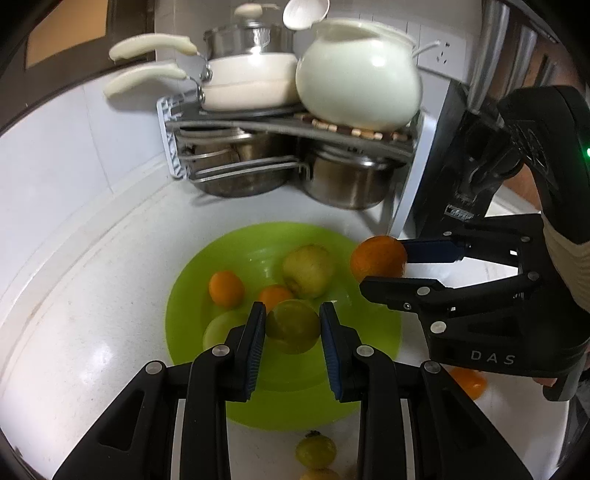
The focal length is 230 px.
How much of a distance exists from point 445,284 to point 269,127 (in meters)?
0.29

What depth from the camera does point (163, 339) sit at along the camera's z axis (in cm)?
18.2

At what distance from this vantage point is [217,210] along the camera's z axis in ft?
1.07

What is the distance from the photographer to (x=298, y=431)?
0.14 m

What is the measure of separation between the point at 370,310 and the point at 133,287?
0.867 ft

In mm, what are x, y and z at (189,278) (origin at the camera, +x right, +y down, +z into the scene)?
(-104, 27, 213)

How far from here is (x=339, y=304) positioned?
0.21m

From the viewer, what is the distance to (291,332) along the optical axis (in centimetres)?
10.6

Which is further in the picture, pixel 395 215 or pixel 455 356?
pixel 395 215

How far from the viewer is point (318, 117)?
0.23 m

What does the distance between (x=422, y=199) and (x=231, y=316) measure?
285 mm

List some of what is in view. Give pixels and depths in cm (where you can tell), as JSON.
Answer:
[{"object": "white counter", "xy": [92, 295]}, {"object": "small green fruit", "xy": [292, 325], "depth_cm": 10.7}, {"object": "lime-green plate", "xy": [192, 307], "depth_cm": 19.5}, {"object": "yellow-green apple", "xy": [308, 271], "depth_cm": 19.3}]

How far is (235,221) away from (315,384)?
231 mm

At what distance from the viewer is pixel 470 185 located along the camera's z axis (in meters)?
0.20

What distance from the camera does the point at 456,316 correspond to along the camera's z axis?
0.08 m

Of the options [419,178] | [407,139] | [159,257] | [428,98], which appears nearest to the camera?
[419,178]

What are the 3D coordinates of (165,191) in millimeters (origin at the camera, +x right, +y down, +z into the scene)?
(-237, -112, 366)

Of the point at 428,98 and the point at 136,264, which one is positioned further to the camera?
the point at 428,98
